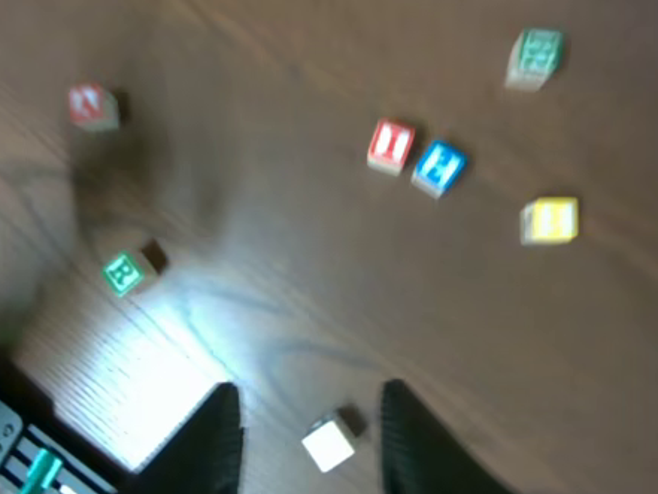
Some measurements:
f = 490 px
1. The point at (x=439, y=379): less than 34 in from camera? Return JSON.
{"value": true}
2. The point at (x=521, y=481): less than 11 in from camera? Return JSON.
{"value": false}
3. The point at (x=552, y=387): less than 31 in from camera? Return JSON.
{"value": true}
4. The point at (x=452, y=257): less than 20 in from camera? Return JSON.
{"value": true}
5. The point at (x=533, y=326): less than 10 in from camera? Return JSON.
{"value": false}
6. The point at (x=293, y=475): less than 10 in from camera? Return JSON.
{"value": false}
